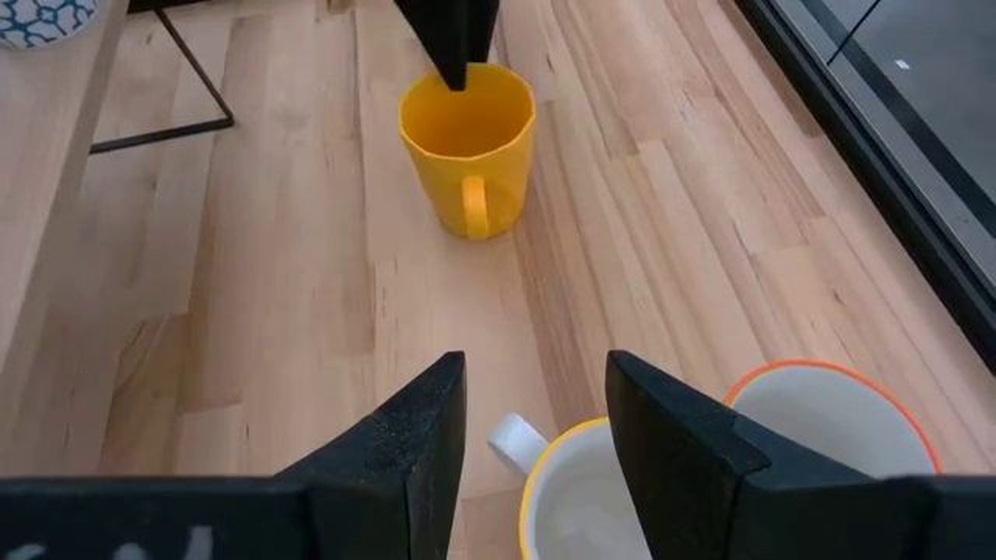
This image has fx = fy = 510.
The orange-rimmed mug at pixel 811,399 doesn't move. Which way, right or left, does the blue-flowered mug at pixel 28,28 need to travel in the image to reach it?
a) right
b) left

a) right

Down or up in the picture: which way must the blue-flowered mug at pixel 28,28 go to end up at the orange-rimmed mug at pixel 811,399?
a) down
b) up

a) down

